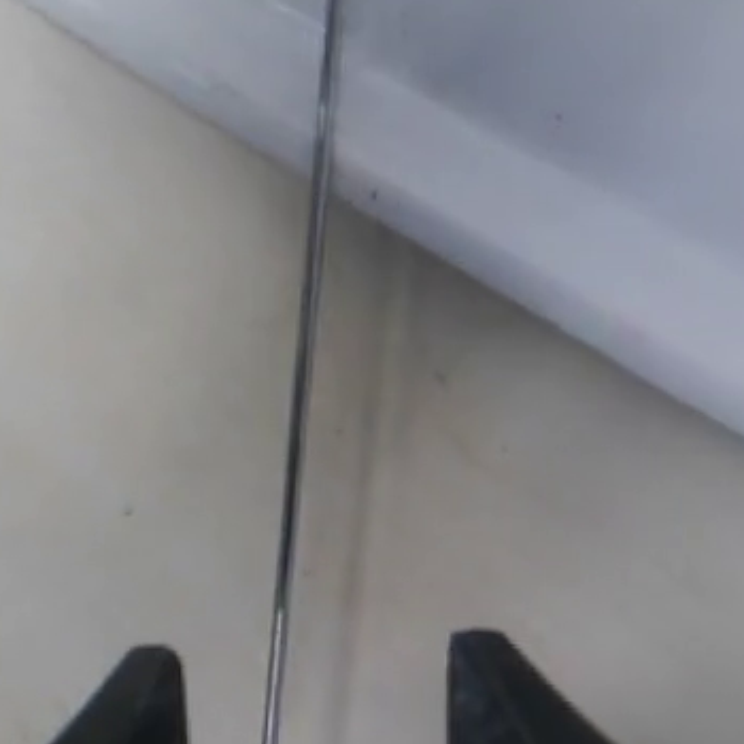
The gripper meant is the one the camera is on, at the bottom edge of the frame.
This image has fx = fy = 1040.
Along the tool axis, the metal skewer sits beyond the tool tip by 5.9 centimeters.
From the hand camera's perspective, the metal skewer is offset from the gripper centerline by 3.7 centimeters up.
